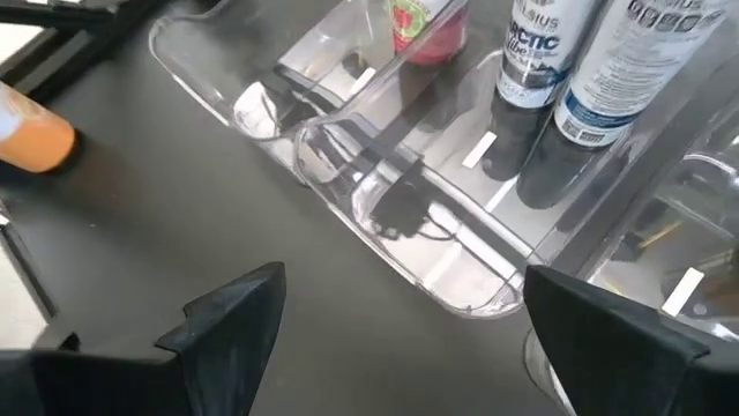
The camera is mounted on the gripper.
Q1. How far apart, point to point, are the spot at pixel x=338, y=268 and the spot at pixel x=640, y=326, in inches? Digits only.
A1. 10

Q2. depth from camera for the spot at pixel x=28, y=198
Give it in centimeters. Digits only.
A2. 41

